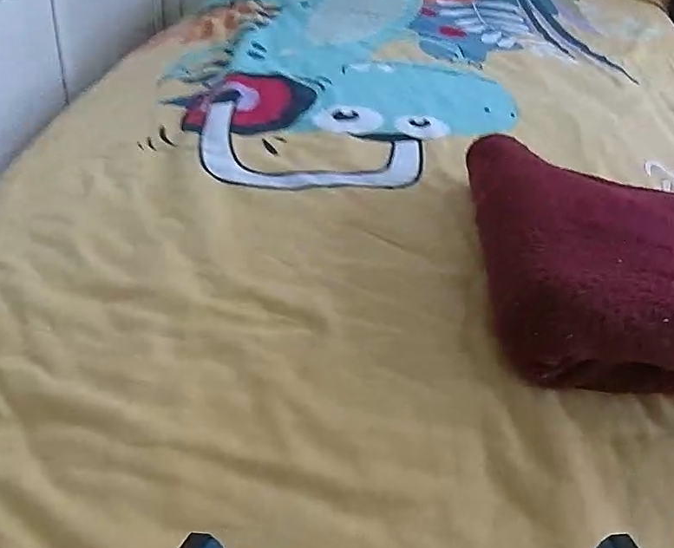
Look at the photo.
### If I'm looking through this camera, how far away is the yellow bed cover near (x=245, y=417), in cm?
Around 30.1 cm.

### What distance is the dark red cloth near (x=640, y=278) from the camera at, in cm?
Around 28.8 cm.

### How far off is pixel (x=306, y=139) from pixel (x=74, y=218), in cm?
Around 26.1 cm.

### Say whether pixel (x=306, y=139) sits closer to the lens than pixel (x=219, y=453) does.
No.

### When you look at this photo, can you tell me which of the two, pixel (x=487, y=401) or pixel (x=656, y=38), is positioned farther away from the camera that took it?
Pixel (x=656, y=38).

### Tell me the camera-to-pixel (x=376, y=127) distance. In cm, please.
Around 60.5 cm.

